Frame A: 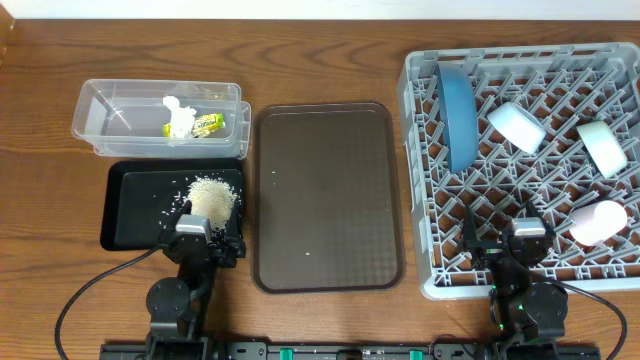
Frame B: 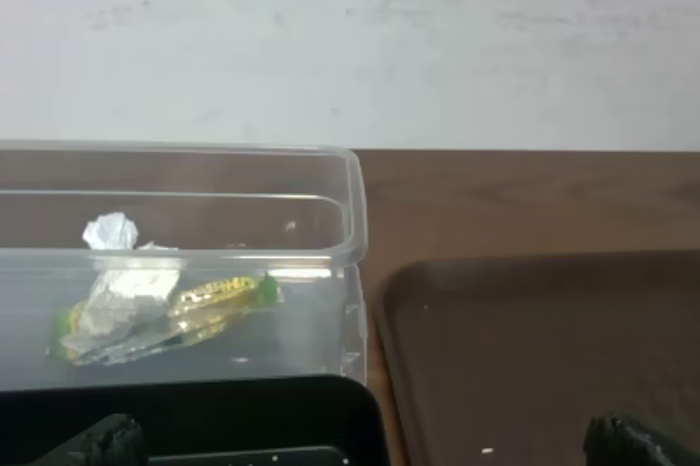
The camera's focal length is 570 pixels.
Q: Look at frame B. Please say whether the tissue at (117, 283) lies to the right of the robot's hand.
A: No
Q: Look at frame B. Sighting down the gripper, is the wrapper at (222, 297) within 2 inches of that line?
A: No
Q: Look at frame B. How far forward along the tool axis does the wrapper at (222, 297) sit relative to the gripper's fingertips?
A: 6.8 inches
